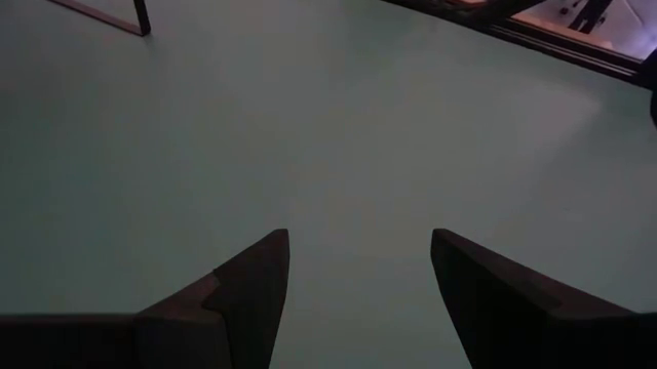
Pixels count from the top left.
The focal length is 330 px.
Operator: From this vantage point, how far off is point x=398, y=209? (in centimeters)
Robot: 22.6 cm
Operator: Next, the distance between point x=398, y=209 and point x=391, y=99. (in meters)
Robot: 0.124 m
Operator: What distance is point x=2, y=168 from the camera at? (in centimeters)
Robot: 19.5 cm
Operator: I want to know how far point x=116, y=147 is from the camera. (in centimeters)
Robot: 21.9 cm
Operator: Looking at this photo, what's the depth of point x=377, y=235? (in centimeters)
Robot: 21.0 cm
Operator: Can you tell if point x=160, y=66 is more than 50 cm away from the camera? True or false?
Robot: false
